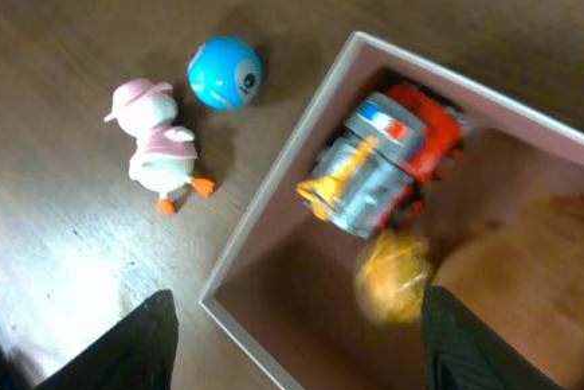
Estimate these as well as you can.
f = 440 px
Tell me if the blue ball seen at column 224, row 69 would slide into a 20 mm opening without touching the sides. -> no
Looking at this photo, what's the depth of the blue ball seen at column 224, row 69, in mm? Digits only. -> 347
